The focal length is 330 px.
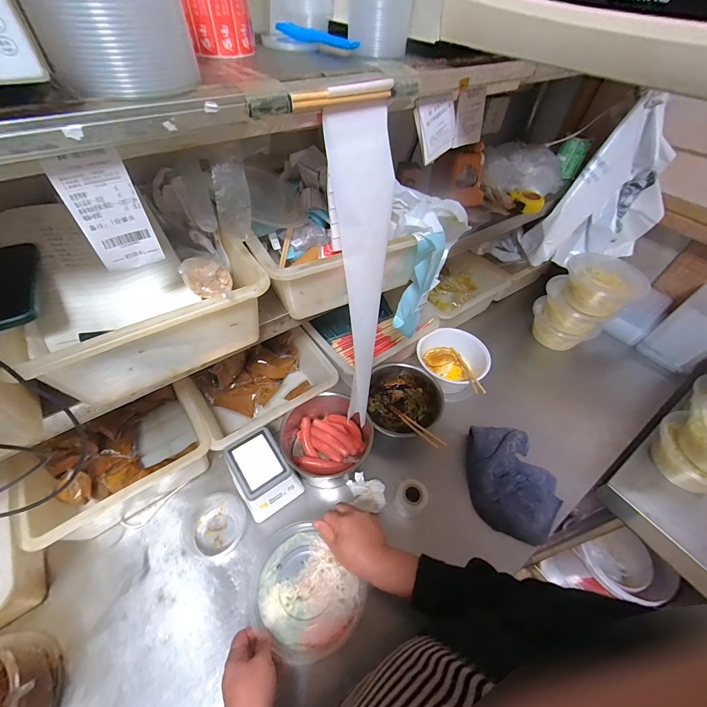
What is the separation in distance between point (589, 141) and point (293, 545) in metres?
1.15

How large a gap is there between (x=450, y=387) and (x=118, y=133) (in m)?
0.71

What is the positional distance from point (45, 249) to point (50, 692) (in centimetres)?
58.3

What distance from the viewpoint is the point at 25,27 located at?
7.63 inches

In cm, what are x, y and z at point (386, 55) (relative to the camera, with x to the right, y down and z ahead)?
(4.0, -36.1, 39.6)

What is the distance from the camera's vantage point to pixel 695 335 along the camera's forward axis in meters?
0.80

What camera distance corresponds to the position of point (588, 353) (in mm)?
897

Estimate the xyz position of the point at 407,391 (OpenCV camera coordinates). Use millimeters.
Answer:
(126, 88, 768)

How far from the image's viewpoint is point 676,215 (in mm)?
822

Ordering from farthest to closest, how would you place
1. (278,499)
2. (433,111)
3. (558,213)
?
1. (558,213)
2. (278,499)
3. (433,111)

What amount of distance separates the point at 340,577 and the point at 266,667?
0.14 metres

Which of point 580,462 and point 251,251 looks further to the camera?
point 580,462

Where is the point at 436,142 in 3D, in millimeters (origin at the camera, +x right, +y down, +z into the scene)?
(117, -298, 463)

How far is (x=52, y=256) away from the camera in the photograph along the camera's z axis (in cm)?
41.2

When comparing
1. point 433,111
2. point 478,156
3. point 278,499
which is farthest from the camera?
point 478,156

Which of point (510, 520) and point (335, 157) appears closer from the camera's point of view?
point (335, 157)

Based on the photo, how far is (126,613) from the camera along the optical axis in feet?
1.68

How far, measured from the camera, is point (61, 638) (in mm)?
489

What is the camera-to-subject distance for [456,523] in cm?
61.9

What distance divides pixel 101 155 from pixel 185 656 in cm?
63.8

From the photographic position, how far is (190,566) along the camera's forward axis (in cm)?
54.9

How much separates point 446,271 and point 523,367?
380 mm

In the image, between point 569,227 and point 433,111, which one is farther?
point 569,227
